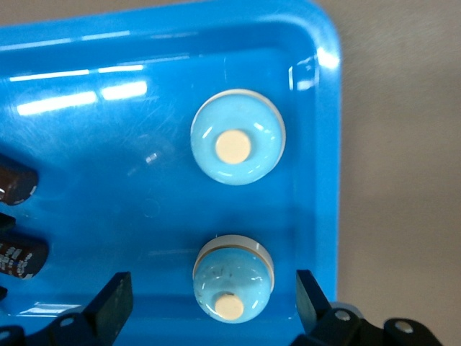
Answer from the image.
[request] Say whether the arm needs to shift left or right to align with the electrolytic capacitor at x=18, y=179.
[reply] left
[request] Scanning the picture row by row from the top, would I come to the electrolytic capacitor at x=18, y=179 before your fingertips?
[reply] yes
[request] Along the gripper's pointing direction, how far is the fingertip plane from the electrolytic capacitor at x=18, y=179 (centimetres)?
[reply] 4.8cm
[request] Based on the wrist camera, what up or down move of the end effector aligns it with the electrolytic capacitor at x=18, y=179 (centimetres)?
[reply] up: 5.0cm
